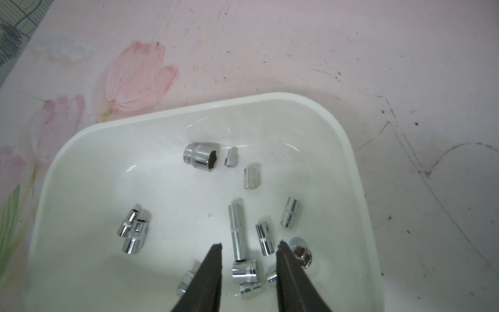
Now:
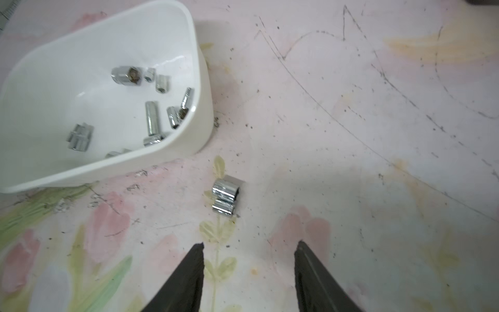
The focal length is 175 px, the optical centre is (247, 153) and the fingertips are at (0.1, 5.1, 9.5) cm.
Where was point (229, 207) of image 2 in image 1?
out of view
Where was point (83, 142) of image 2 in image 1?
[139, 242]
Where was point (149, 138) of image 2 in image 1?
[240, 269]
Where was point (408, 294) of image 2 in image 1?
out of view
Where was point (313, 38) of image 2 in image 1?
[471, 150]
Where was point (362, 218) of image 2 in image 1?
out of view
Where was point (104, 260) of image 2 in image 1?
out of view
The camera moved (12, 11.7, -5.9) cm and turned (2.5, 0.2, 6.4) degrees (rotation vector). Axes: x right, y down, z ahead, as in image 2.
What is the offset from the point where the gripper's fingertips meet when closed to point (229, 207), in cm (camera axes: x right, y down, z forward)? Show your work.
Match in image 1: out of view, so can't triangulate
Estimated depth ≈ 17.6 cm
Right of the camera ≈ -1.8 cm
Down from the camera ≈ 5.1 cm
Offset = (right, down, depth) - fingertips = (-1.8, 5.1, 17.6) - (0.1, 5.1, 9.5) = (-1.9, 0.0, 8.1) cm
If I closed now, would that point be between the fingertips? no
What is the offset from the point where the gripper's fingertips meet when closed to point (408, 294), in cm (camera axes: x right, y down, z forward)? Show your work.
Match in image 1: out of view, so can't triangulate
Estimated depth ≈ 14.1 cm
Right of the camera ≈ 13.0 cm
Down from the camera ≈ 10.6 cm
Offset = (right, down, depth) - fingertips = (13.0, 10.6, 14.1) - (0.1, 5.1, 9.5) = (12.9, 5.5, 4.6) cm
If I closed now, would that point be between the fingertips? no
